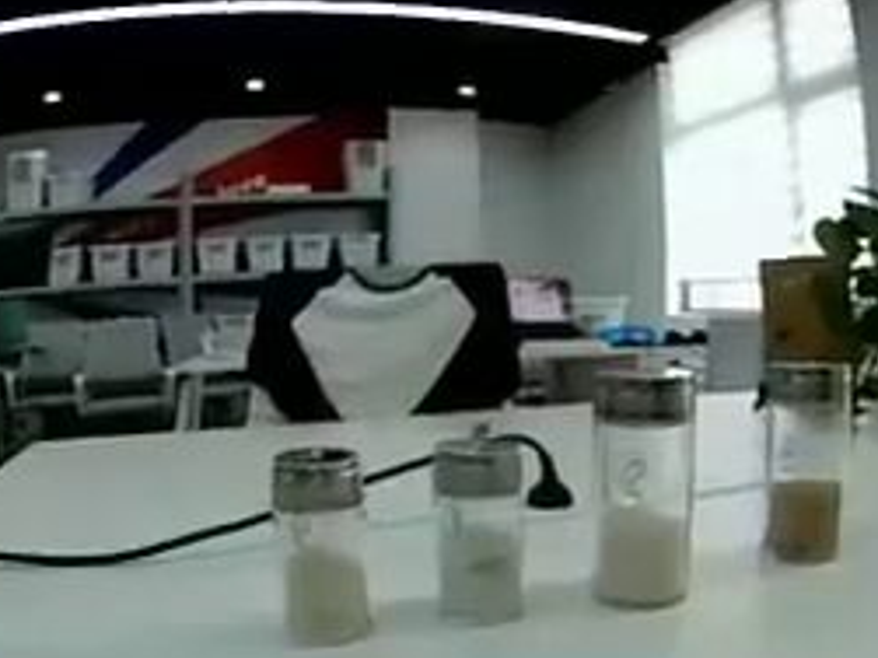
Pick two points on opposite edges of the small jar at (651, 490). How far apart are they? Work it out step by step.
Physical size ≈ 4.8 cm
Endpoints: (599, 490), (690, 490)
Size in pixels = 690 − 599 = 91 px
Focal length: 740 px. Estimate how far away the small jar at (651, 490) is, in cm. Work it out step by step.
Depth = focal length × physical size / size in pixels = 740 × 4.8 / 91 = 39.0 cm
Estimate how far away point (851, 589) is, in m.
0.375
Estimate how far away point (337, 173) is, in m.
5.138
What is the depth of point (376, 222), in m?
5.102
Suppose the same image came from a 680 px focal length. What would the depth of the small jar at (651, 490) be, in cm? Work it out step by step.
Depth = focal length × physical size / size in pixels = 680 × 4.8 / 91 = 35.9 cm
